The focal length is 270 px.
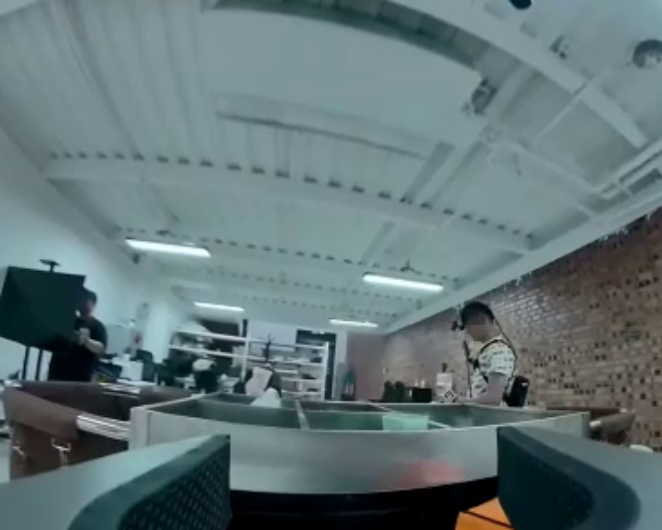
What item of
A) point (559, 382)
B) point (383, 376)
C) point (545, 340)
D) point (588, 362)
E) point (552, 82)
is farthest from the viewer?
point (383, 376)

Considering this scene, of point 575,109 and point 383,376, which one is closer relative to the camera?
point 575,109

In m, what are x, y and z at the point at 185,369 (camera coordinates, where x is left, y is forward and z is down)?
(3.384, 5.739, 2.294)

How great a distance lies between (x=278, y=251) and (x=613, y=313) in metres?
4.51

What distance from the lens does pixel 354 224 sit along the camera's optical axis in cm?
346.9

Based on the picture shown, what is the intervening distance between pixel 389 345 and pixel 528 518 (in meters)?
5.45

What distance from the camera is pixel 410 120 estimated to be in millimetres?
1573

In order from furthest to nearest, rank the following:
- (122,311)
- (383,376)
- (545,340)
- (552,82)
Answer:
(383,376)
(122,311)
(545,340)
(552,82)

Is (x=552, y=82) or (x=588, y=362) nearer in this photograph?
(x=552, y=82)

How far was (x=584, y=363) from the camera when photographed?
195.1cm

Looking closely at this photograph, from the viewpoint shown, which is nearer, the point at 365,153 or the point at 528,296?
the point at 365,153

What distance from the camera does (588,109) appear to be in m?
1.36

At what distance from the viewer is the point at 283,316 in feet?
17.01

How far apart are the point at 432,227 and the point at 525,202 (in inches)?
42.77

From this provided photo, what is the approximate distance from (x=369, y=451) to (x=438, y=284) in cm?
411.5

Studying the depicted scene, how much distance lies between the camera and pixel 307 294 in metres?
5.16

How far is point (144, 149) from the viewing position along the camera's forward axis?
2442 millimetres

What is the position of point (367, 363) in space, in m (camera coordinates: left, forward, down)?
(-0.684, 5.077, 1.936)

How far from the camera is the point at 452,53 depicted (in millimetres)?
1240

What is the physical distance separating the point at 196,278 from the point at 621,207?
241.92 inches

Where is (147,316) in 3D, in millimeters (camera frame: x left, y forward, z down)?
(3465, 4711, 884)

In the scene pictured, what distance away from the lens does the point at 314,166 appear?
2573mm

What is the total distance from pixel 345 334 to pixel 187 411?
4.89 m
